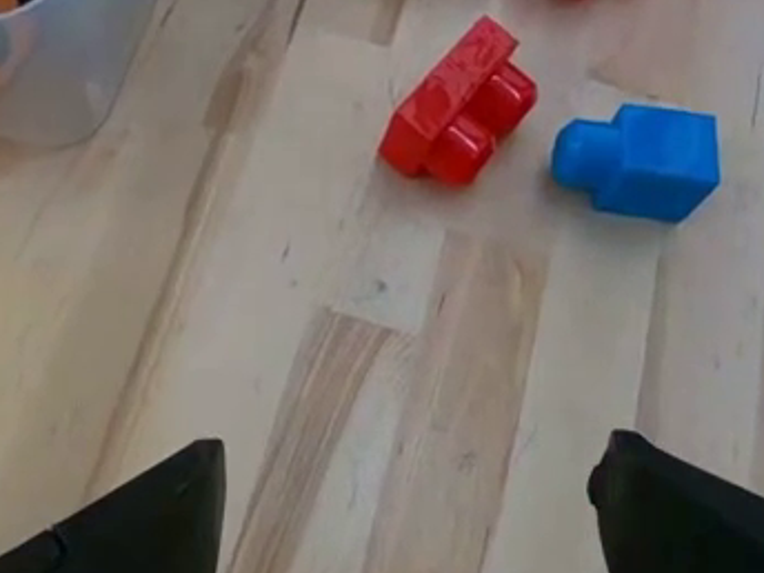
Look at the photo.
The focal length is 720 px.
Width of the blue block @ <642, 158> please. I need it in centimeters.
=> 4.2 cm
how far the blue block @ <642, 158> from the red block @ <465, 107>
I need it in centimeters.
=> 7.0 cm
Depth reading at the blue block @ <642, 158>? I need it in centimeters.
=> 27.2 cm
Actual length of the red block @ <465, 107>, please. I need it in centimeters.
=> 6.7 cm
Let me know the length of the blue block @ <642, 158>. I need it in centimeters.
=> 6.1 cm
